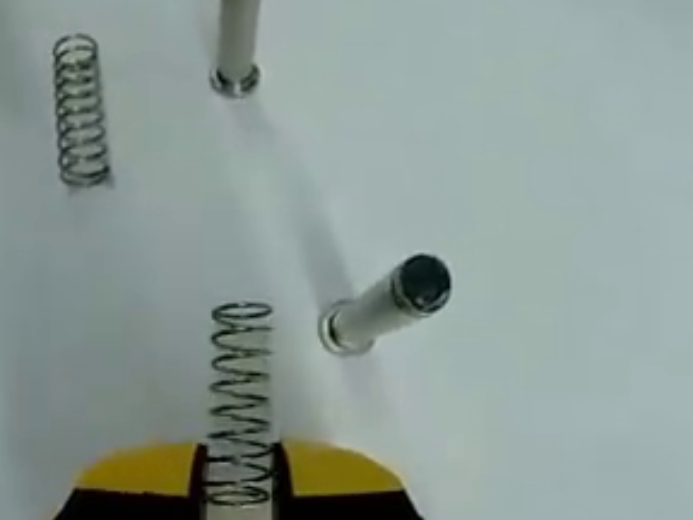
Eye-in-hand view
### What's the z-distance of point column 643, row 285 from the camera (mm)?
186 mm from the camera.

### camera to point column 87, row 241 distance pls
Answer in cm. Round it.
Somewhere near 14 cm.

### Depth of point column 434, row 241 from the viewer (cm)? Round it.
It's 17 cm away.

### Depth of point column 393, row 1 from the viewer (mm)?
195 mm.

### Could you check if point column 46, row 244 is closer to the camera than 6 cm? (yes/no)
no

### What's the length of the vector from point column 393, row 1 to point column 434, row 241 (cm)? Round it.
roughly 11 cm

